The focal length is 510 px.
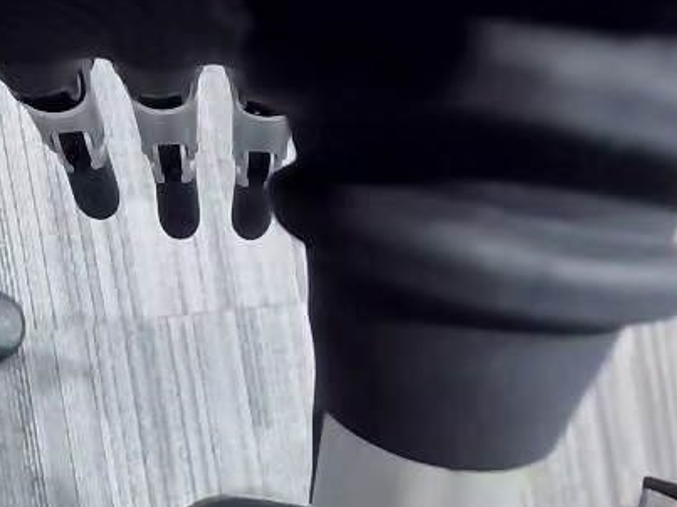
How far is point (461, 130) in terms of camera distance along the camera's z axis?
55mm

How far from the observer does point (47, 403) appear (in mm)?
371

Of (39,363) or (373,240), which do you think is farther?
(39,363)

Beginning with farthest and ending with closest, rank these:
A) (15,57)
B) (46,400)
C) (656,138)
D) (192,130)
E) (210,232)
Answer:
(210,232) → (46,400) → (192,130) → (15,57) → (656,138)

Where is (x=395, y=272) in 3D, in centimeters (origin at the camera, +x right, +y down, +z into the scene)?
(0.7, 0.2, 6.1)

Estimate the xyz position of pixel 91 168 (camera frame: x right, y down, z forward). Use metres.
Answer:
(-0.075, -0.026, 0.148)

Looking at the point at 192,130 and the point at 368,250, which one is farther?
the point at 192,130

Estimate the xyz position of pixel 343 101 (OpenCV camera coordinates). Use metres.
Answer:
(0.000, -0.017, 0.058)

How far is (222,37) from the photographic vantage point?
0.220 feet

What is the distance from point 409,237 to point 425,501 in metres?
0.041

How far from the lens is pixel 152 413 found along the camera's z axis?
1.383 ft

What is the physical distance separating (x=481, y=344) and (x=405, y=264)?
1.5 cm

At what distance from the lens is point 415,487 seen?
0.073 metres

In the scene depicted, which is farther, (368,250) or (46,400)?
(46,400)

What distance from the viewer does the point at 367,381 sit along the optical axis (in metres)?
0.070

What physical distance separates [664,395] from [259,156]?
1.057m

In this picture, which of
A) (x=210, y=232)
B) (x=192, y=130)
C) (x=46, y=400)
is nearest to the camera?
(x=192, y=130)

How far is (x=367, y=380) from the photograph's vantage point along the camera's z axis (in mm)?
70

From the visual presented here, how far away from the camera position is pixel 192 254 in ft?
1.569

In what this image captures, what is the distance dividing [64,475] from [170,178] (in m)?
0.335

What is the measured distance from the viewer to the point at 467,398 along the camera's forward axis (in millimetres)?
67

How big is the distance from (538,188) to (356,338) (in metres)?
0.028

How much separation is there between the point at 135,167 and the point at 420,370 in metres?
0.449
